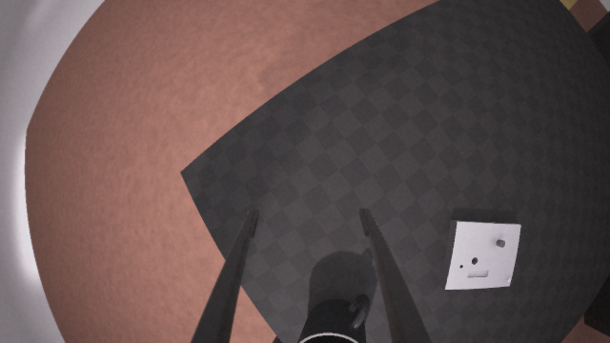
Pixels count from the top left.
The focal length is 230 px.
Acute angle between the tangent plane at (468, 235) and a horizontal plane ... 0°
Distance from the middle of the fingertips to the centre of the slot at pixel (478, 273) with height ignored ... 243 mm
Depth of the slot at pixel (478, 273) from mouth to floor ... 4 mm
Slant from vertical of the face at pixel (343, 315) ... 0°
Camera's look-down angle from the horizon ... 77°
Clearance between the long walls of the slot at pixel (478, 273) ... 10 mm
